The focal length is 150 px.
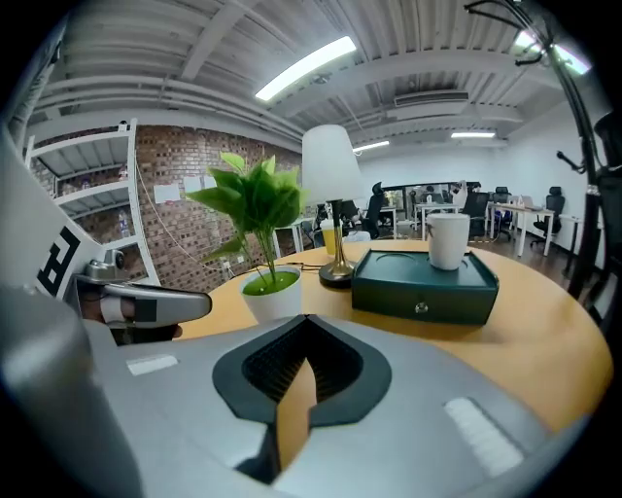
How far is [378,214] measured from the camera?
2.024 metres

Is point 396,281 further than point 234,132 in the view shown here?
No

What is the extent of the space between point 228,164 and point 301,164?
1885 mm

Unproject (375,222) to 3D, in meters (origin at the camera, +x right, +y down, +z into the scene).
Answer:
(0.944, -0.322, 1.996)

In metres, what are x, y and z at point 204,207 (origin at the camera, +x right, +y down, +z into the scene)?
(-1.352, -0.479, 1.650)

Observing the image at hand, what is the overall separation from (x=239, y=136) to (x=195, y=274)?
7.120ft

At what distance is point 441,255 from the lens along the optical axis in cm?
19.9

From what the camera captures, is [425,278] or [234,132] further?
[234,132]

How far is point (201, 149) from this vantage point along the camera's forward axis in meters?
1.507

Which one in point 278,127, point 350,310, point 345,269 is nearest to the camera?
point 350,310

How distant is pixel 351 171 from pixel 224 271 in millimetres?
2127

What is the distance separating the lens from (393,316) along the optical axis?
21.8 centimetres

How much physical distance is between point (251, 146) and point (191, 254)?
6.359ft

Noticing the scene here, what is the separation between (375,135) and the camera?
359.8 cm

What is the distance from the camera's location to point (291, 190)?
0.178m

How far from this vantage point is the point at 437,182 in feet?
11.167

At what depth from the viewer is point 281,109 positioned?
1913mm

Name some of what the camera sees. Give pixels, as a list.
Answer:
- pot [271,299]
